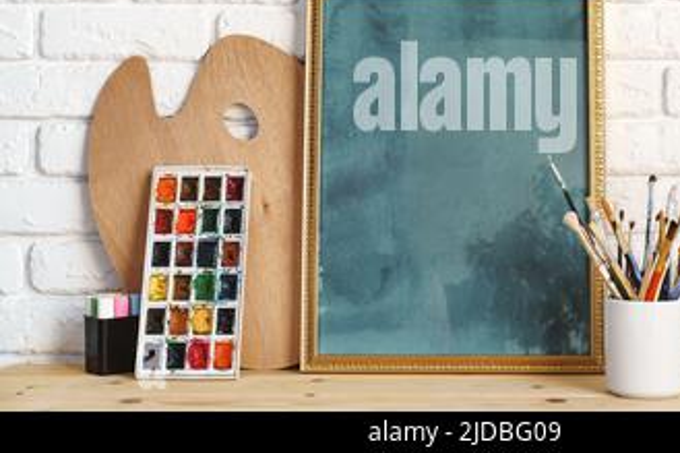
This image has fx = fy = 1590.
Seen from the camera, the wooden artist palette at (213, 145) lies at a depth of 158 cm.
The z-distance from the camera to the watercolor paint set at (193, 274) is 154 cm.
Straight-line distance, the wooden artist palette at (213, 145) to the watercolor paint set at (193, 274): 13 cm.
